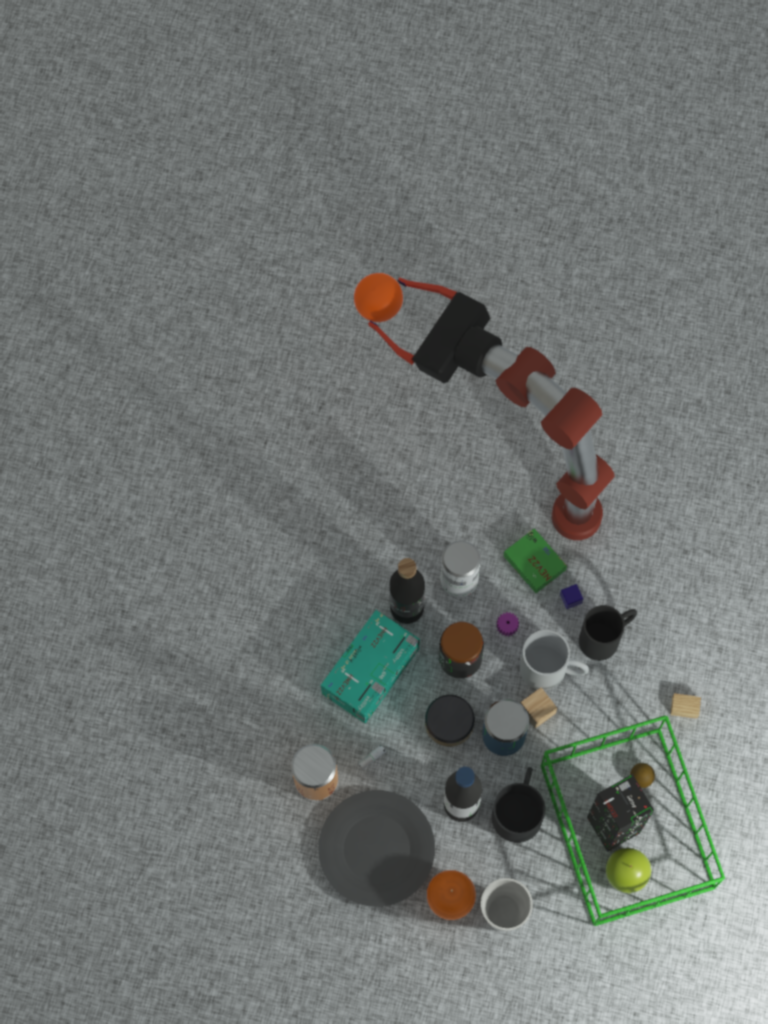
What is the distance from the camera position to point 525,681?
3.37 m

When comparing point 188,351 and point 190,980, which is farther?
point 188,351

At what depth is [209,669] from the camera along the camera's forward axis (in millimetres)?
3393

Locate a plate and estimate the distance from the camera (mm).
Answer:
[376, 848], 3281 mm

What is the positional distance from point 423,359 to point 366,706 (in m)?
0.59

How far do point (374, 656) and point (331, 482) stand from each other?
35.5cm

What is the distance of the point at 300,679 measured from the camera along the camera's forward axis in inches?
133.27

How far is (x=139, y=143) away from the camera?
3.74 m

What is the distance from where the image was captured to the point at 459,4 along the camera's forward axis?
3840 mm

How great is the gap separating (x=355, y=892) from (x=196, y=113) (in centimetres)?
152.2

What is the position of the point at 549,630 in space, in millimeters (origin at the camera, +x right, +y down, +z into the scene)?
(279, 200, 3306)

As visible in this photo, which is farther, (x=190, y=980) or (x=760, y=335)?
(x=760, y=335)

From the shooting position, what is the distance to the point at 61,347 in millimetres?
3602

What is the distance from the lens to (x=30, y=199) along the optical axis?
3706 millimetres

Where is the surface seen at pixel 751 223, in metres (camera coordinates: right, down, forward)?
(0.689, -0.541, 3.672)

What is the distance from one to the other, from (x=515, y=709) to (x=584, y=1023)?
0.52 m

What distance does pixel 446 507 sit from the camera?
3488 millimetres
